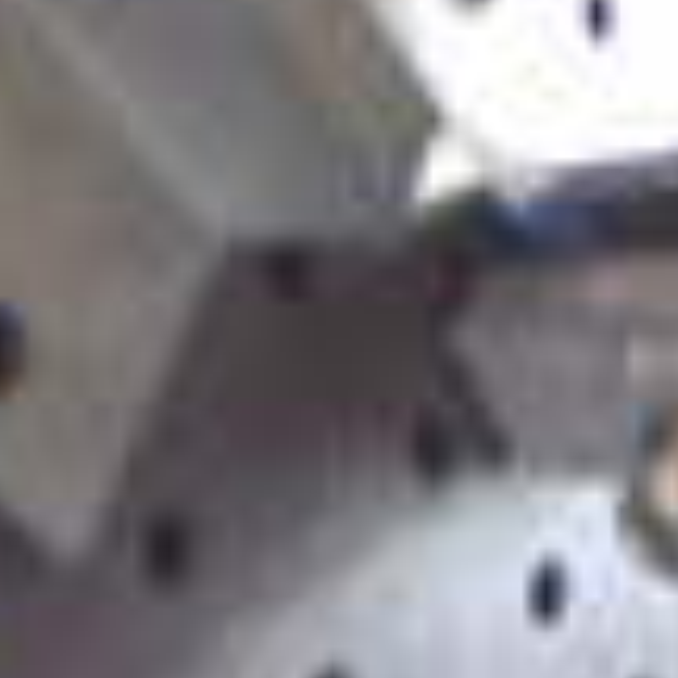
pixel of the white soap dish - no white soap dish in this image
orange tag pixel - no orange tag in this image
